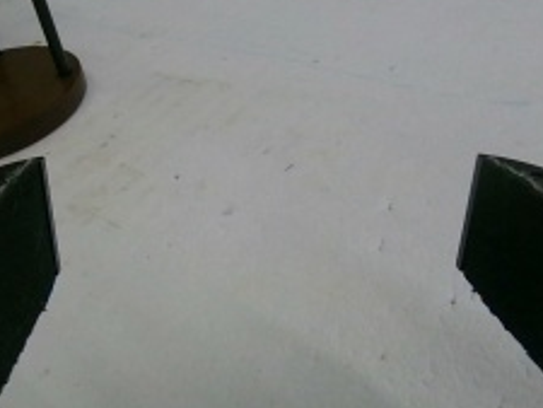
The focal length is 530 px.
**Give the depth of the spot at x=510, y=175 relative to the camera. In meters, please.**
0.096 meters.

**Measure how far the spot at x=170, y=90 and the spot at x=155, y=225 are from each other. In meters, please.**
0.101 meters.

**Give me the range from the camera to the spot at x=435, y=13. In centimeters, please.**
30.0 centimeters.

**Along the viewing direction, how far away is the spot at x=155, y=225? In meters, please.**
0.186 meters.

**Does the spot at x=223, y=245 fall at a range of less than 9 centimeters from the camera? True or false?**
False.

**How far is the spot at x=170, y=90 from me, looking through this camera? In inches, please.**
10.3 inches.

